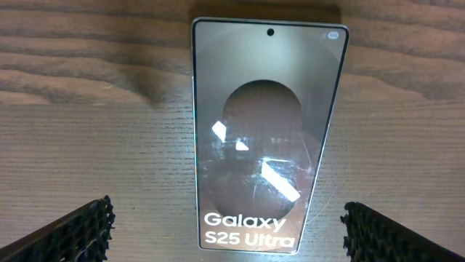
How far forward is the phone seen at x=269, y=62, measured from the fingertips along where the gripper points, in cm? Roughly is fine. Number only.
5

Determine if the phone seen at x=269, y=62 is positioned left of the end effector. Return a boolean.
False

